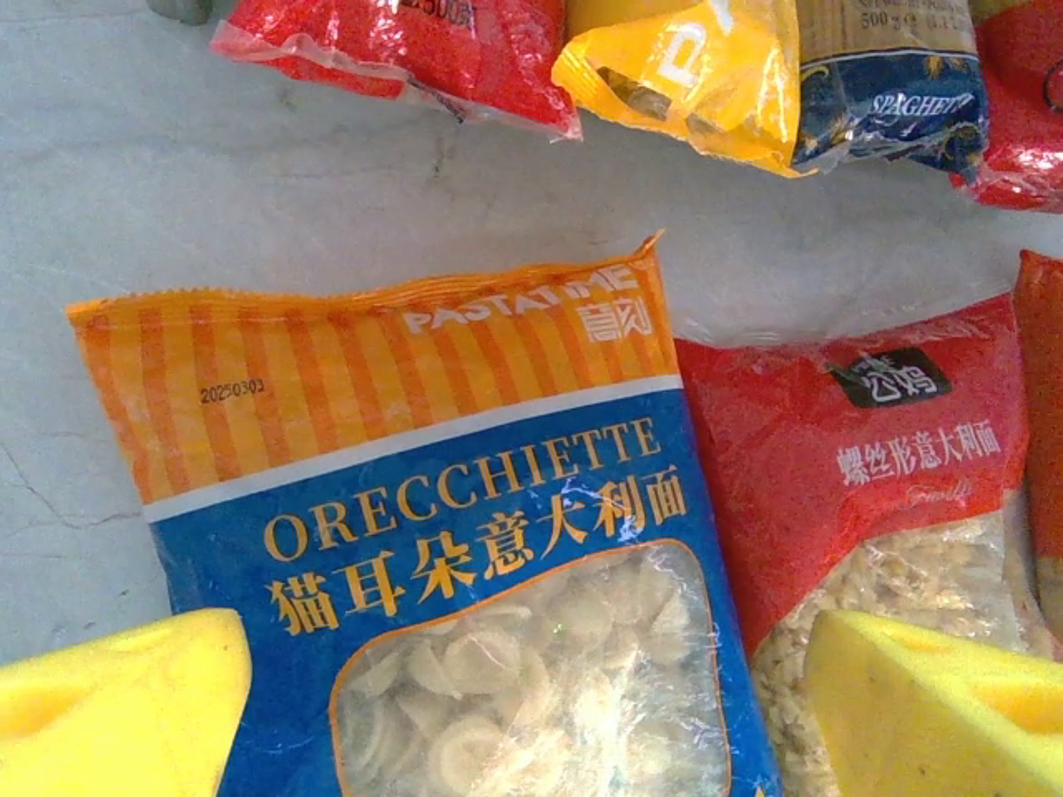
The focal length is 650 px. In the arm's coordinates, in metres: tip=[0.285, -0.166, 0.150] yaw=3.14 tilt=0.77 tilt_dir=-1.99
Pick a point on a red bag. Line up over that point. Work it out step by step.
Red bag: at (477, 58)
Where the gripper would land: (410, 608)
Error right in the picture ≈ 0.003 m
Error up in the picture ≈ 0.130 m
Picture right, in the arm's axes = (cos(yaw), sin(yaw)) = (cos(3.14), sin(3.14)) = (-1.000, 0.002)
Picture up, in the arm's axes = (-sin(yaw), cos(yaw)) = (-0.002, -1.000)
Move = error right × picture right + error up × picture up = 0.003 × (-1.000, 0.002) + 0.130 × (-0.002, -1.000) = (-0.003, -0.130) m
New position = tip + move = (0.285, -0.166) + (-0.003, -0.130) = (0.282, -0.296) m
Length of the move = √((-0.003)² + (-0.130)²) = 0.130 m
Lined up already (within 0.02 m)? 0.130 ≥ 0.02, so no
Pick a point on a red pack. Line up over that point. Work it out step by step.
Red pack: at (1020, 40)
Where the gripper would land: (410, 608)
Error right in the picture ≈ 0.211 m
Error up in the picture ≈ 0.197 m
Picture right, in the arm's axes = (cos(yaw), sin(yaw)) = (cos(3.14), sin(3.14)) = (-1.000, 0.002)
Picture up, in the arm's axes = (-sin(yaw), cos(yaw)) = (-0.002, -1.000)
Move = error right × picture right + error up × picture up = 0.211 × (-1.000, 0.002) + 0.197 × (-0.002, -1.000) = (-0.211, -0.197) m
New position = tip + move = (0.285, -0.166) + (-0.211, -0.197) = (0.074, -0.363) m
Length of the move = √((-0.211)² + (-0.197)²) = 0.289 m
Lined up already (within 0.02 m)? 0.289 ≥ 0.02, so no
